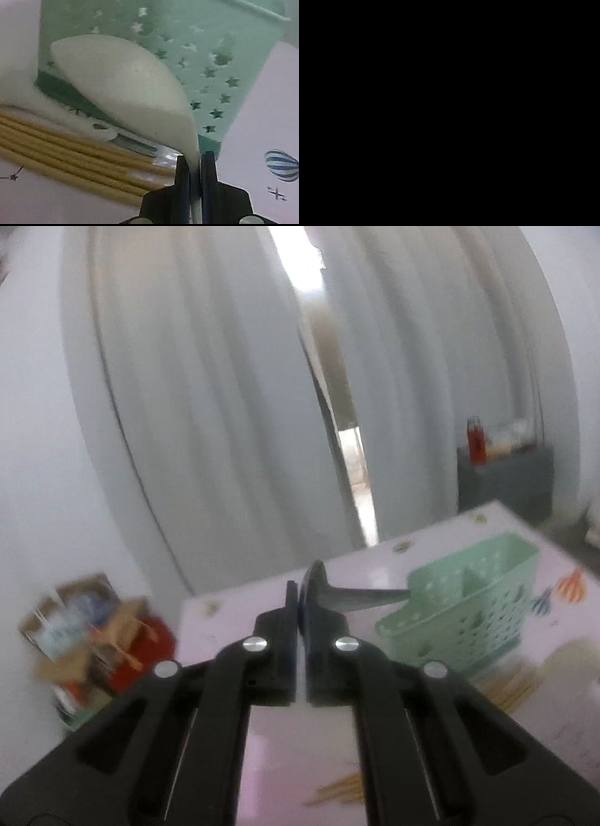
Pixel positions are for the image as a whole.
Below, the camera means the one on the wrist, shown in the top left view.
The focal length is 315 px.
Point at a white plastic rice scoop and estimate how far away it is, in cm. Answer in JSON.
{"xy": [120, 78], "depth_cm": 9.9}
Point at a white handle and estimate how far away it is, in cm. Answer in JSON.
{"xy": [74, 116], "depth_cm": 25.4}
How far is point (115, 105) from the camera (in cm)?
9.9
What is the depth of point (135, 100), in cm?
10.0
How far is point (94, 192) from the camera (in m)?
0.21
